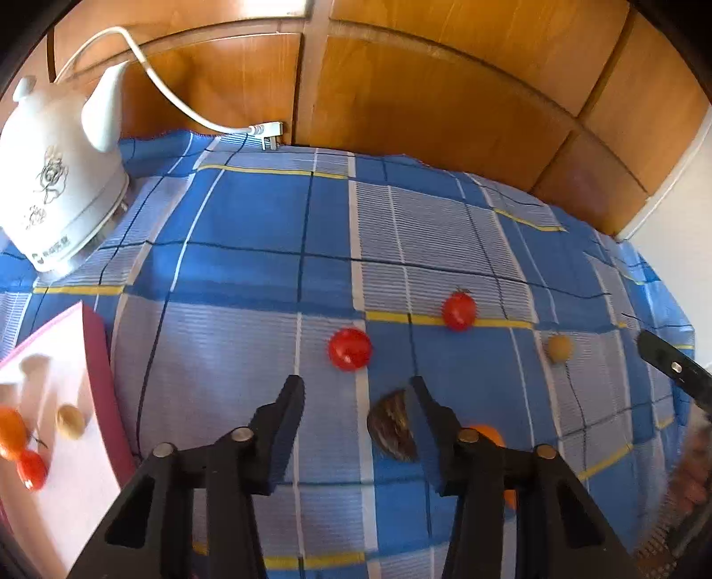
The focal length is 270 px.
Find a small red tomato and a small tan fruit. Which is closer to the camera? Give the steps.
Small red tomato: pixel (349, 346), depth ≈ 15.4 cm
Small tan fruit: pixel (560, 346), depth ≈ 19.6 cm
Depths: 15.4 < 19.6
Answer: small red tomato
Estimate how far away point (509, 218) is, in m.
0.295
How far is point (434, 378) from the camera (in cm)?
17.7
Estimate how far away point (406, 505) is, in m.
0.131
